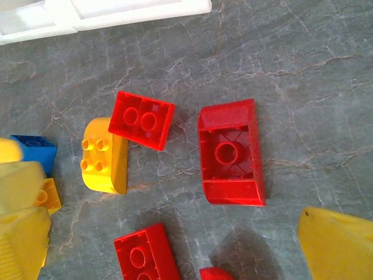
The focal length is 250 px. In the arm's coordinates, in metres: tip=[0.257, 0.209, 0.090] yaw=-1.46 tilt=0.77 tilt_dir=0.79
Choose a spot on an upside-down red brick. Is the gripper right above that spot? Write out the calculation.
Upside-down red brick: at (231, 153)
Going straight down, the gripper lands at: (225, 198)
Offset right in the image: about 0.005 m
Offset up in the image: about 0.026 m
Image right, in the arm's axes = (cos(yaw), sin(yaw)) = (cos(-1.46), sin(-1.46)) = (0.111, -0.994)
Image up, in the arm's axes = (-sin(yaw), cos(yaw)) = (0.994, 0.111)
Move = offset right * image right + offset up * image up = 0.005 * (0.111, -0.994) + 0.026 * (0.994, 0.111) = (0.026, -0.002) m
New position = tip + move = (0.257, 0.209) + (0.026, -0.002) = (0.283, 0.207) m
Distance to move = sqrt(0.026^2 + (-0.002)^2) = 0.026 m
Lined up (within 0.02 m)? 0.026 >= 0.02, so no
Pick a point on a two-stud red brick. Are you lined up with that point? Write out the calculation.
Two-stud red brick: at (140, 120)
Going straight down, the gripper lands at: (225, 198)
Offset right in the image: about -0.057 m
Offset up in the image: about 0.049 m
Image right, in the arm's axes = (cos(yaw), sin(yaw)) = (cos(-1.46), sin(-1.46)) = (0.111, -0.994)
Image up, in the arm's axes = (-sin(yaw), cos(yaw)) = (0.994, 0.111)
Move = offset right * image right + offset up * image up = -0.057 * (0.111, -0.994) + 0.049 * (0.994, 0.111) = (0.042, 0.062) m
New position = tip + move = (0.257, 0.209) + (0.042, 0.062) = (0.299, 0.271) m
Distance to move = sqrt(0.042^2 + 0.062^2) = 0.075 m
Lined up (within 0.02 m)? 0.075 >= 0.02, so no
